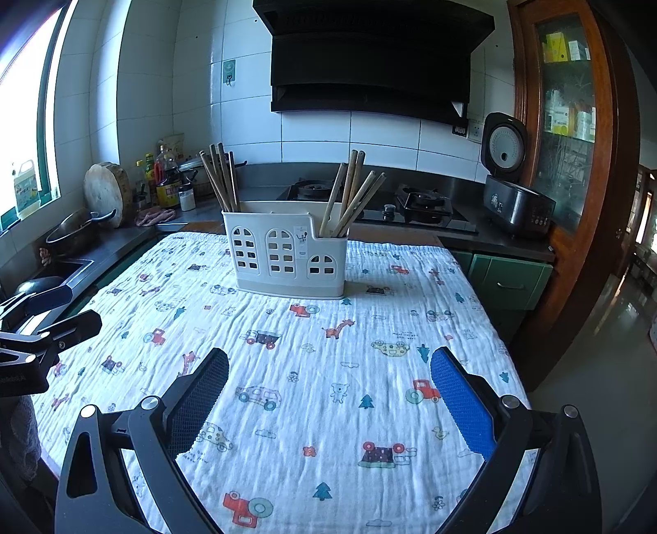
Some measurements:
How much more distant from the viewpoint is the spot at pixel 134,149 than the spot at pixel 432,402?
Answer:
556 millimeters
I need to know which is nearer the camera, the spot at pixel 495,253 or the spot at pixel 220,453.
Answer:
The spot at pixel 220,453
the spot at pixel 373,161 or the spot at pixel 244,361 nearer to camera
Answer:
The spot at pixel 244,361
